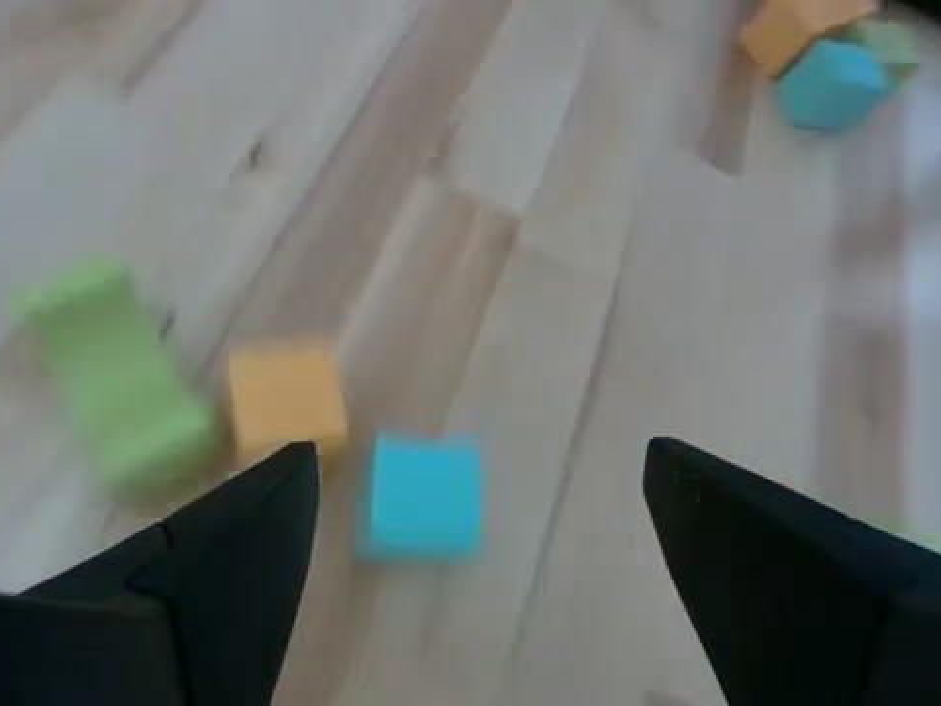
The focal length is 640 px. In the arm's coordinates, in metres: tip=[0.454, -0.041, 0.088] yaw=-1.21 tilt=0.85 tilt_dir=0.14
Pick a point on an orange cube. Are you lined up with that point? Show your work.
Orange cube: at (287, 399)
Spot straight below the gripper: (407, 539)
Gap right in the image ≈ -0.034 m
Gap up in the image ≈ 0.034 m
Image right, in the arm's axes = (cos(yaw), sin(yaw)) = (cos(-1.21), sin(-1.21)) = (0.353, -0.936)
Image up, in the arm's axes = (-sin(yaw), cos(yaw)) = (0.936, 0.353)
Move = gap right × image right + gap up × image up = -0.034 × (0.353, -0.936) + 0.034 × (0.936, 0.353) = (0.020, 0.044) m
Goal = tip + move = (0.454, -0.041) + (0.020, 0.044) = (0.474, 0.003) m
Distance to move = √(0.020² + 0.044²) = 0.048 m
Lined up (within 0.02 m)? 0.048 ≥ 0.02, so no
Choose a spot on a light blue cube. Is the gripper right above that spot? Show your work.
Light blue cube: at (422, 497)
Spot straight below the gripper: (407, 539)
Gap right in the image ≈ 0.003 m
Gap up in the image ≈ 0.011 m
Image right, in the arm's axes = (cos(yaw), sin(yaw)) = (cos(-1.21), sin(-1.21)) = (0.353, -0.936)
Image up, in the arm's axes = (-sin(yaw), cos(yaw)) = (0.936, 0.353)
Move = gap right × image right + gap up × image up = 0.003 × (0.353, -0.936) + 0.011 × (0.936, 0.353) = (0.011, 0.001) m
Goal = tip + move = (0.454, -0.041) + (0.011, 0.001) = (0.465, -0.040) m
Distance to move = √(0.011² + 0.001²) = 0.011 m
Lined up (within 0.02 m)? 0.011 < 0.02, so yes
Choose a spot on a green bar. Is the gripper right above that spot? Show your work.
Green bar: at (112, 377)
Spot straight below the gripper: (407, 539)
Gap right in the image ≈ -0.082 m
Gap up in the image ≈ 0.043 m
Image right, in the arm's axes = (cos(yaw), sin(yaw)) = (cos(-1.21), sin(-1.21)) = (0.353, -0.936)
Image up, in the arm's axes = (-sin(yaw), cos(yaw)) = (0.936, 0.353)
Move = gap right × image right + gap up × image up = -0.082 × (0.353, -0.936) + 0.043 × (0.936, 0.353) = (0.011, 0.092) m
Goal = tip + move = (0.454, -0.041) + (0.011, 0.092) = (0.465, 0.051) m
Distance to move = √(0.011² + 0.092²) = 0.093 m
Lined up (within 0.02 m)? 0.093 ≥ 0.02, so no
